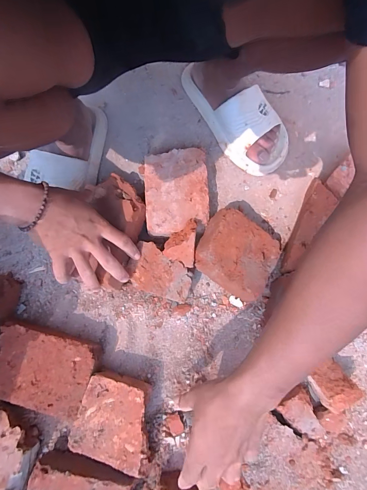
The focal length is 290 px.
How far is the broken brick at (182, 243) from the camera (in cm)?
45.4
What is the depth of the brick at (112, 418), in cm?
42.9
